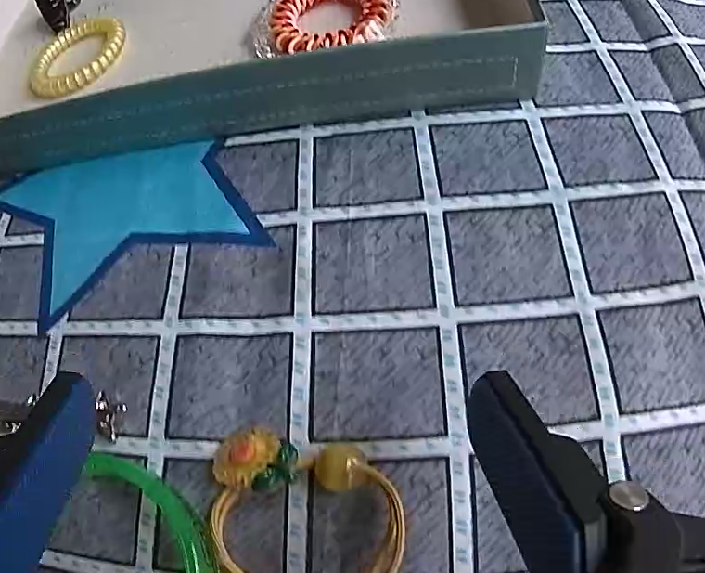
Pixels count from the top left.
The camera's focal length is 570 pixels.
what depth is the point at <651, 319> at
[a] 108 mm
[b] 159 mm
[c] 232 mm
b
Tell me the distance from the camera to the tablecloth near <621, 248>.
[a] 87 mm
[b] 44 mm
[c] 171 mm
c
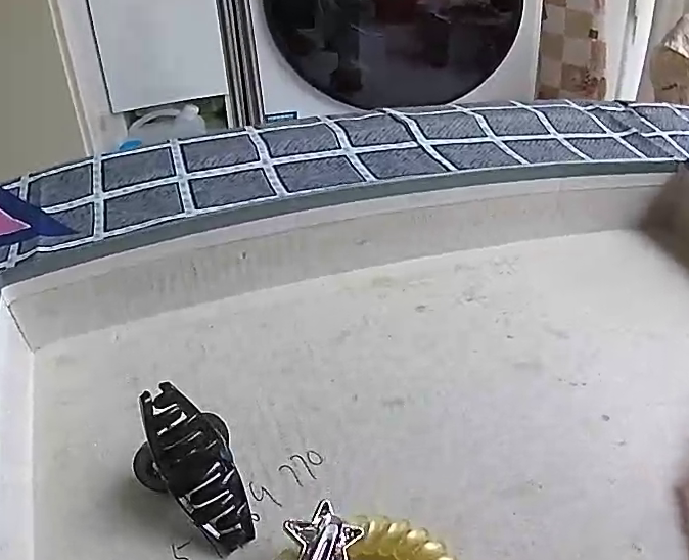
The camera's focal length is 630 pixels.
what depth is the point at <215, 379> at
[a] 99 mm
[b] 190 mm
b
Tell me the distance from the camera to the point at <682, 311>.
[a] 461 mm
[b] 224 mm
b
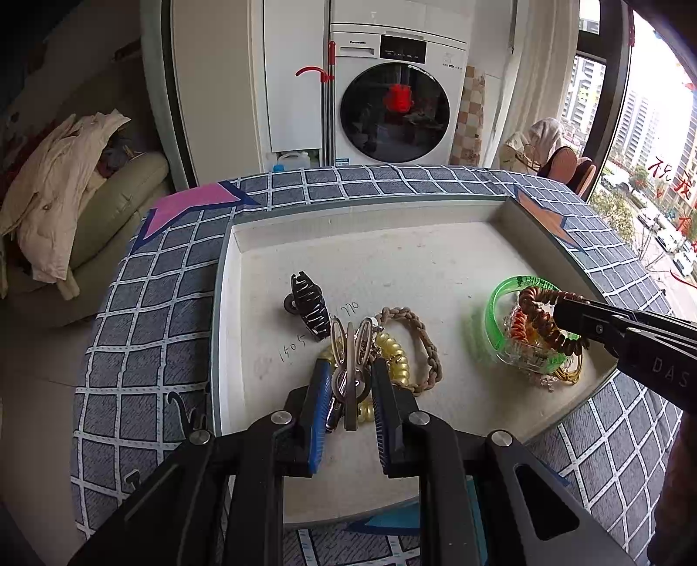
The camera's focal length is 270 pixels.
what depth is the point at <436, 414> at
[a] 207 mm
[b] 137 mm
b
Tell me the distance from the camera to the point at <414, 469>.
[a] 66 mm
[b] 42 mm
a
